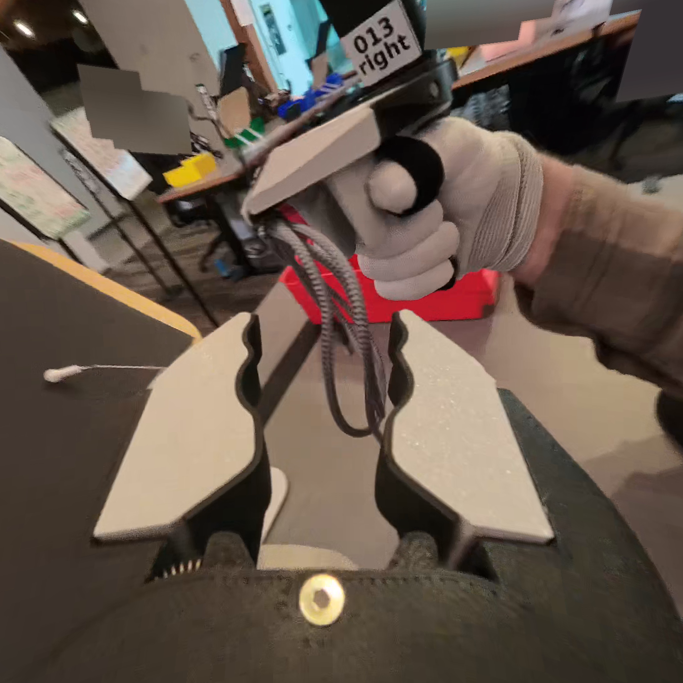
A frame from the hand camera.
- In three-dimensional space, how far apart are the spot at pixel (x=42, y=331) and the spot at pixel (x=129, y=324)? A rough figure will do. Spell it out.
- three inches
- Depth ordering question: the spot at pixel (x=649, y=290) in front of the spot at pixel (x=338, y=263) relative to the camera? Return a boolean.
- false
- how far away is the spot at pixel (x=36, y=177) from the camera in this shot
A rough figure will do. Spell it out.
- forty-six inches
